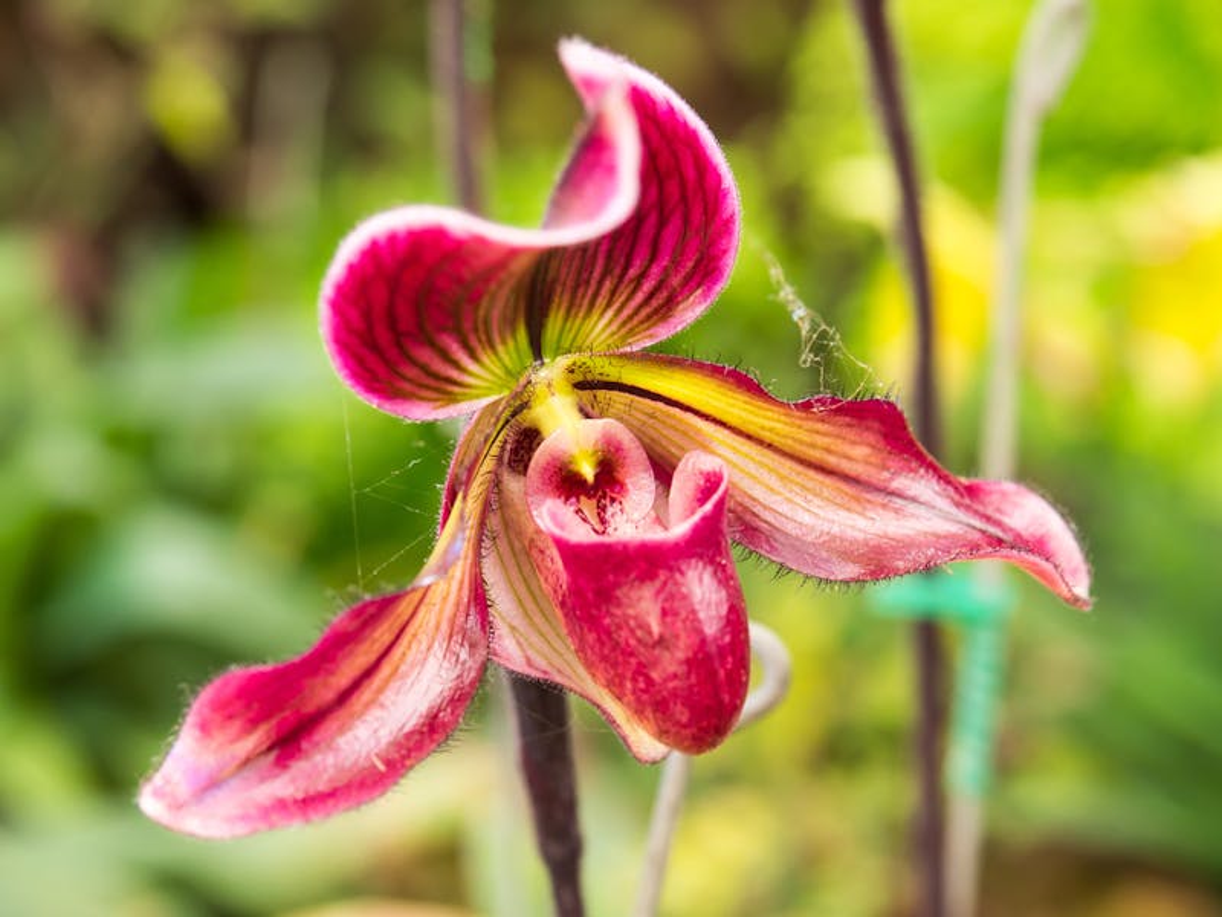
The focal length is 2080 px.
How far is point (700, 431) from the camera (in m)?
0.199
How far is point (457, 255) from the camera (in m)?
0.170
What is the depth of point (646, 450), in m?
0.203
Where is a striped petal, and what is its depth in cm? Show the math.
Pixel: (830, 477)
Edges: (564, 372), (1086, 578)
Span in pixels = sqrt((1086 - 564)**2 + (578 - 372)**2) = 561 px
Real span ~ 5.3 cm
Distance = focal length * real span / span in pixels = 2080 * 5.3 / 561 = 19.7 cm
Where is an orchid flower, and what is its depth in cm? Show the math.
Pixel: (575, 483)
Edges: (162, 819), (735, 246)
Span in pixels = sqrt((735 - 162)**2 + (819 - 246)**2) = 810 px
Real span ~ 7.2 cm
Distance = focal length * real span / span in pixels = 2080 * 7.2 / 810 = 18.5 cm
